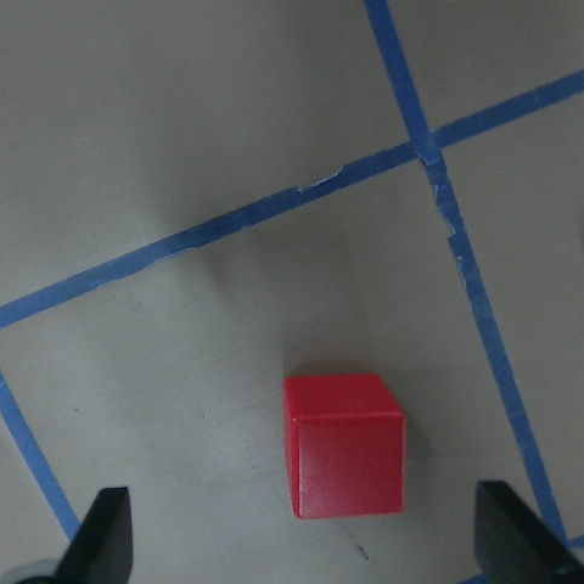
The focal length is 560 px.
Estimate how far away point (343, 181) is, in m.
0.225
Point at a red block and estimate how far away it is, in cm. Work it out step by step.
Location: (344, 420)
Opposite edges: (342, 374), (348, 515)
Size in pixels = √((348 - 342)² + (515 - 374)²) = 141 px
Physical size ≈ 5.8 cm
Distance = focal length · physical size / size in pixels = 560 · 5.8 / 141 = 23.0 cm
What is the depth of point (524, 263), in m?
0.234
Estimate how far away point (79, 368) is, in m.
0.237
